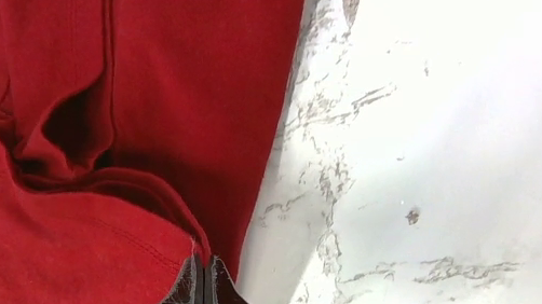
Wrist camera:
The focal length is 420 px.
With the least rotation, the arm should get the marble at 403,229 off the edge of the image. Should the camera yaw right or left? left
Suppose the marble at 403,229 gets flicked horizontally so it leaves the picture as soon as possible. Does it go left or right? right
